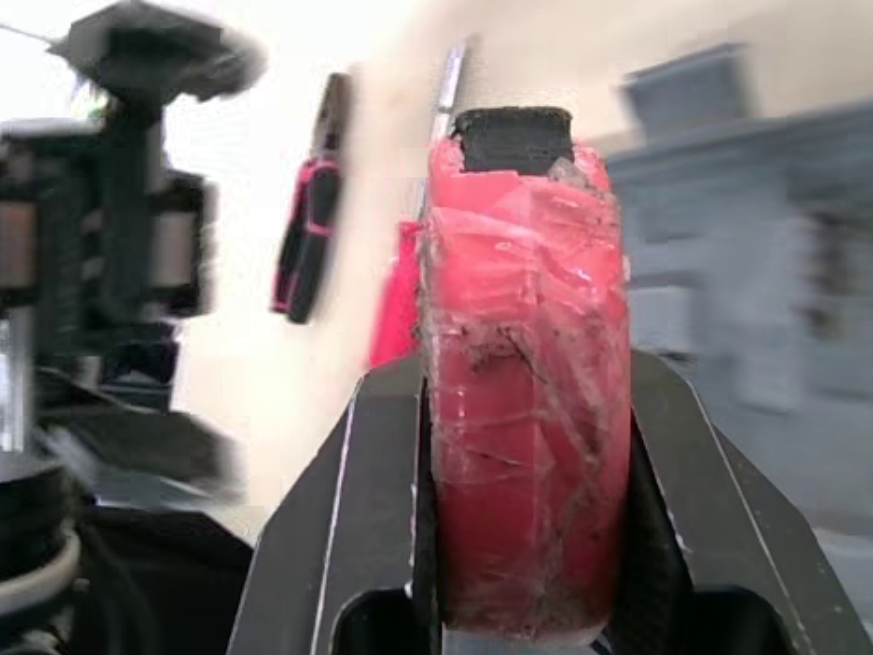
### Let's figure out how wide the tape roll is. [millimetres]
18 mm.

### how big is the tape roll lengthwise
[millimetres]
54 mm.

